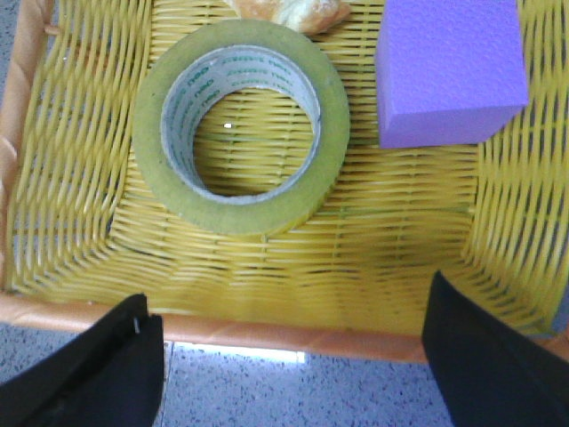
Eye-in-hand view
Query: If motion from the purple block seen at column 451, row 68's position to the yellow-green tape roll seen at column 228, row 57's position continued one more equal step, would it end up to the left or right of the yellow-green tape roll seen at column 228, row 57?
Result: left
Query: If a gripper meant to grasp the leftmost of the purple block seen at column 451, row 68 or the yellow-green tape roll seen at column 228, row 57 in the image slipped onto the other one, which did it end up grasping?
Result: the purple block
